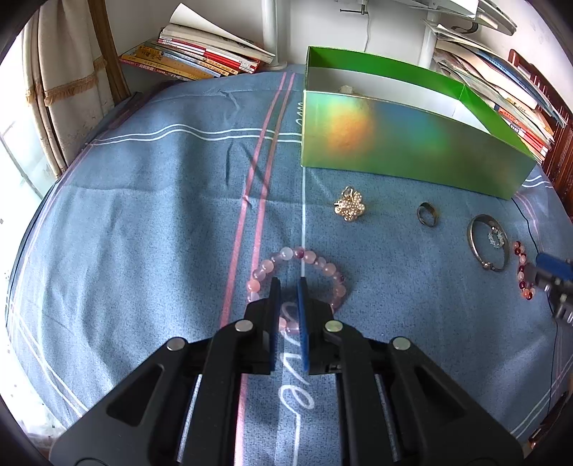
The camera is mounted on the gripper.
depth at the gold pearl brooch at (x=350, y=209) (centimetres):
15.0
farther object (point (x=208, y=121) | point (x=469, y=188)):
point (x=208, y=121)
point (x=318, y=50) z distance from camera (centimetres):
23.8
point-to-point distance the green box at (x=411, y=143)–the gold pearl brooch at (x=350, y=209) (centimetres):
7.8
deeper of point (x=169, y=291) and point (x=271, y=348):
point (x=169, y=291)
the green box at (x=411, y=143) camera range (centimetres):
14.7
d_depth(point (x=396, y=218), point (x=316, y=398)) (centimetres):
6.6
